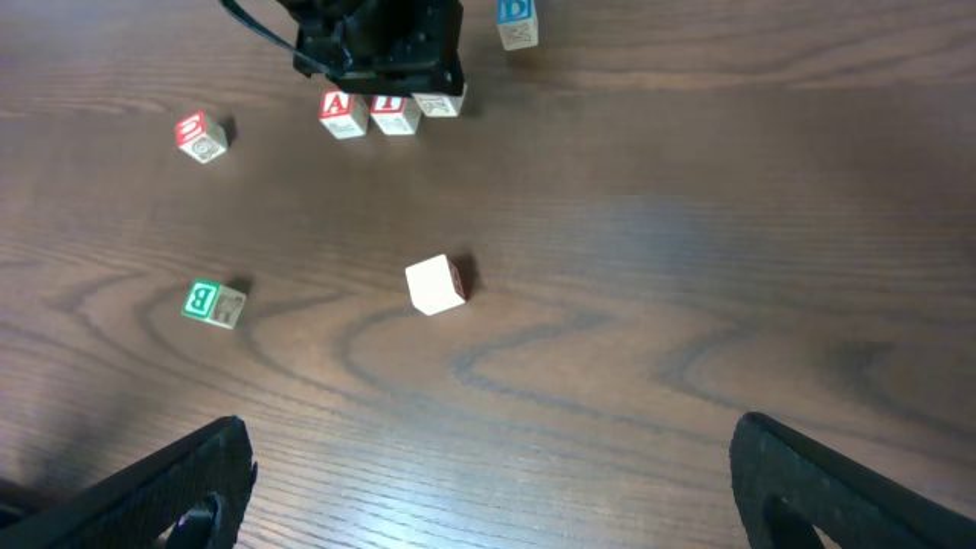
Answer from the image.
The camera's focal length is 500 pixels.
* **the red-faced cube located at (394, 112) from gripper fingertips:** 36 centimeters
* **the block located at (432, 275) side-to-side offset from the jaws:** left: 4 centimeters
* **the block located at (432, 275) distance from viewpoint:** 34 centimeters
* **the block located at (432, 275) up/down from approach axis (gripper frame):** down: 7 centimeters
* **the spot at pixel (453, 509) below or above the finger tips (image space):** below
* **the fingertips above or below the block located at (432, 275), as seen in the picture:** below
